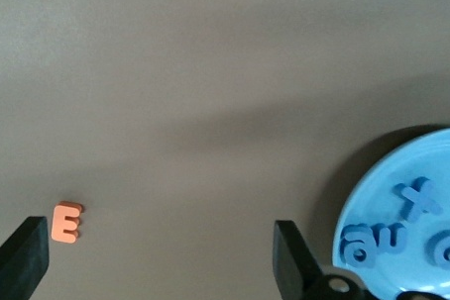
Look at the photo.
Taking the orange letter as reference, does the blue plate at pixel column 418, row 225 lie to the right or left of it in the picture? Right.
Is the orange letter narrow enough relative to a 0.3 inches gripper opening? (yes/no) No.
